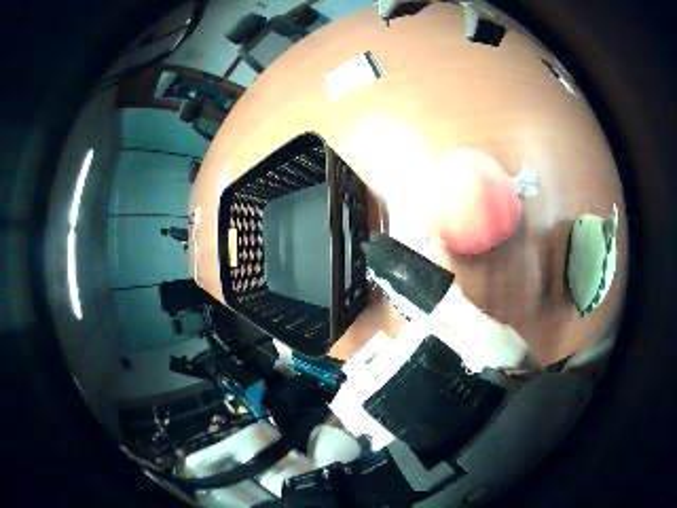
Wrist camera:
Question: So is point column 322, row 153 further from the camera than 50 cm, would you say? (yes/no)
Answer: No

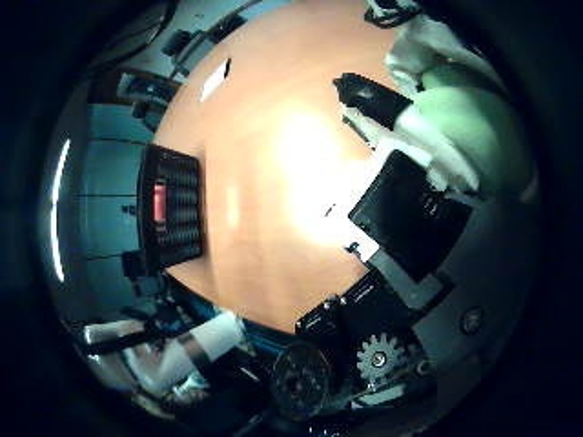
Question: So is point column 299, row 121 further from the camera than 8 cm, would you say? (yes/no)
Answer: Yes

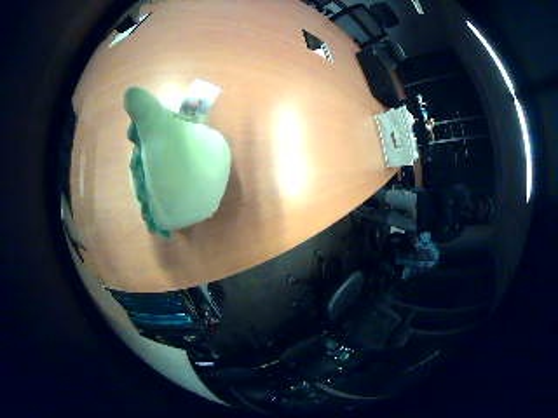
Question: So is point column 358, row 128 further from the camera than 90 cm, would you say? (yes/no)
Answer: No

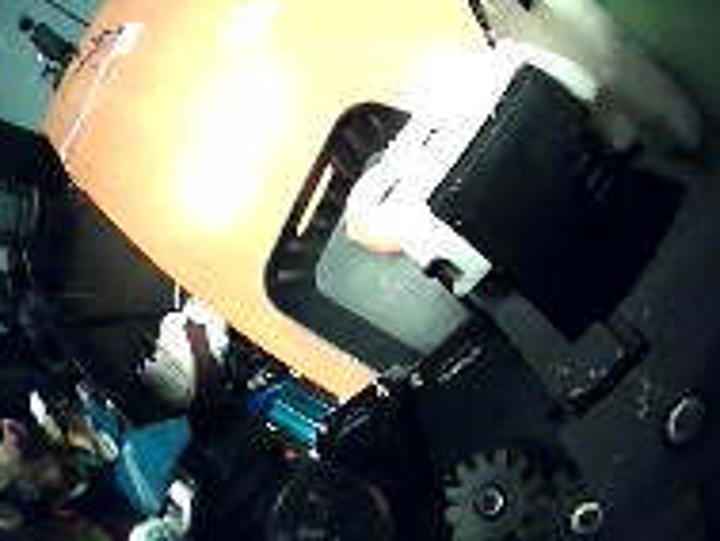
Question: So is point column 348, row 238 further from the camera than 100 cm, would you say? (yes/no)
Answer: No

